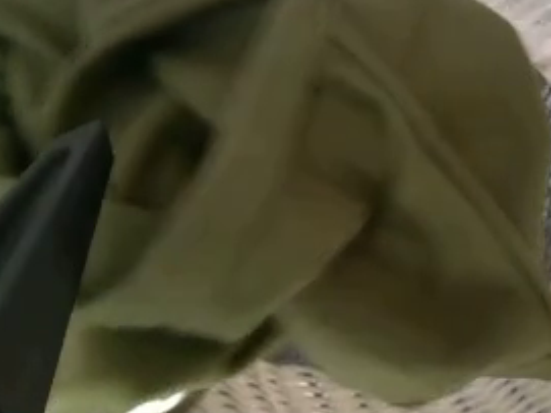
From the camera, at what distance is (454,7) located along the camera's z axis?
154mm

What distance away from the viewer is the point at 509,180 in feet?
0.487

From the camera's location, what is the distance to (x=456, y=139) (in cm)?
14.8

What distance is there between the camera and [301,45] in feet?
0.461

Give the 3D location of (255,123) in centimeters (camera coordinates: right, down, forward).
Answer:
(-0.4, -1.8, 14.1)

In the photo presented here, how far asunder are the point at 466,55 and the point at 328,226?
52 millimetres

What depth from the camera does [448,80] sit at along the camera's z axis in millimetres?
150

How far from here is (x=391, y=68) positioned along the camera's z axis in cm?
14.8

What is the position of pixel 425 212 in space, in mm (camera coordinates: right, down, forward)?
(31, 1, 138)

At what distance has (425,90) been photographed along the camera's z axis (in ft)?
0.488

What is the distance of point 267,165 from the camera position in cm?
14.2

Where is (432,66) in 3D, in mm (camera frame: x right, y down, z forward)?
(36, -33, 150)

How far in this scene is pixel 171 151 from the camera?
166mm
